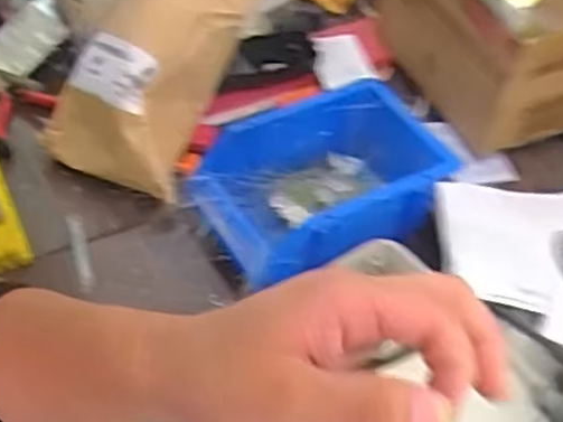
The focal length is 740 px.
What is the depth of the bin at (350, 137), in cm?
59.7
